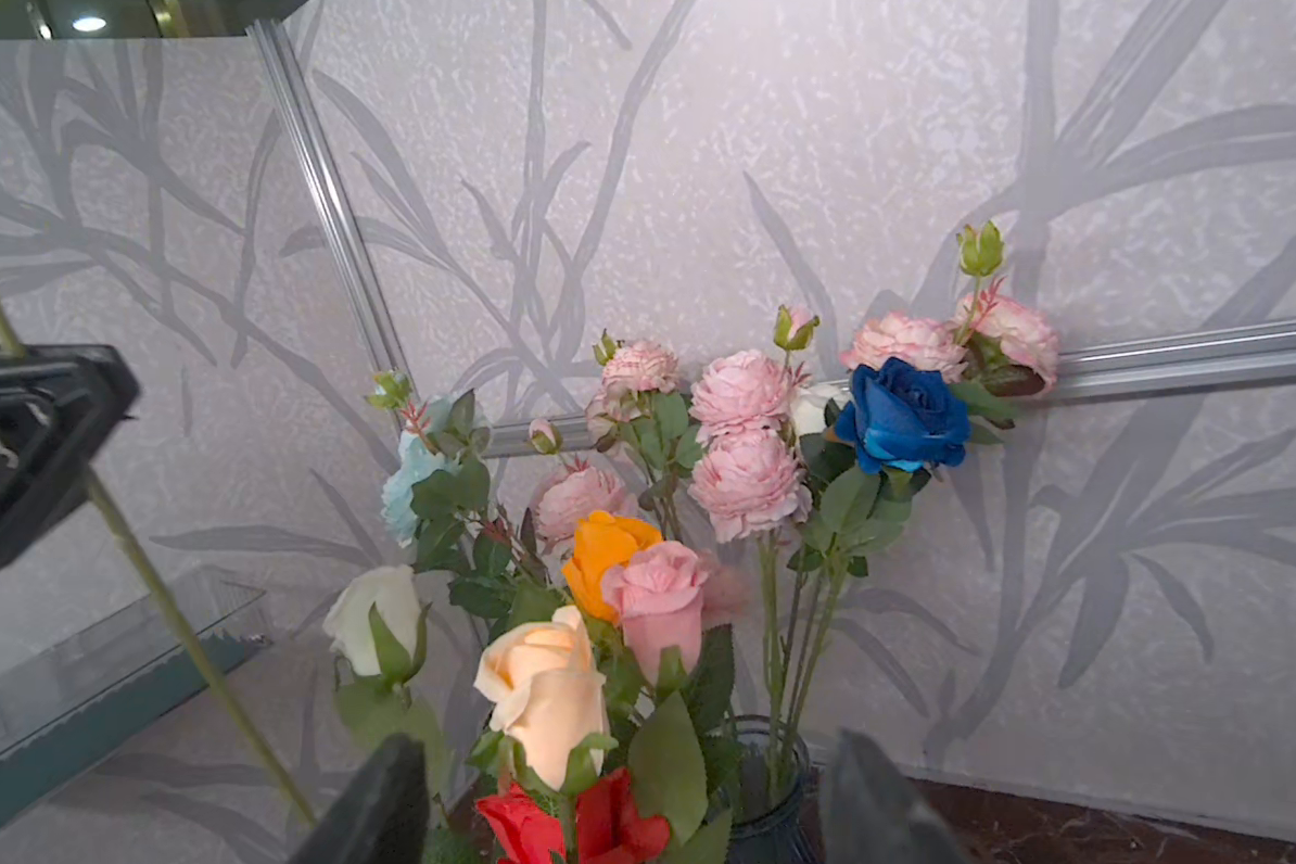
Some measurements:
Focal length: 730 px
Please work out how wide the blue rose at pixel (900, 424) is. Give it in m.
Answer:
0.071 metres.
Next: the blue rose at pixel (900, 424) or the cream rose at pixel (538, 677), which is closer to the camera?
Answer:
The cream rose.
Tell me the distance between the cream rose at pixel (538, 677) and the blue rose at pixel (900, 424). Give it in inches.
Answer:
9.8 inches.
